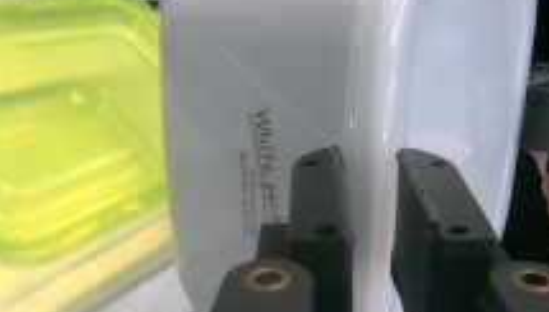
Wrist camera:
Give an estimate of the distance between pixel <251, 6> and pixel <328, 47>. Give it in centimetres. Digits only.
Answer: 2.6
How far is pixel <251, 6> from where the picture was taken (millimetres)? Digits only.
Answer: 143
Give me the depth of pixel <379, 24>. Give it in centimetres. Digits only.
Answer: 10.9
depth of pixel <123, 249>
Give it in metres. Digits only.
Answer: 0.251
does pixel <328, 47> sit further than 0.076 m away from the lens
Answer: yep
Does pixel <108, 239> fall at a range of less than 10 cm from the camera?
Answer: nope
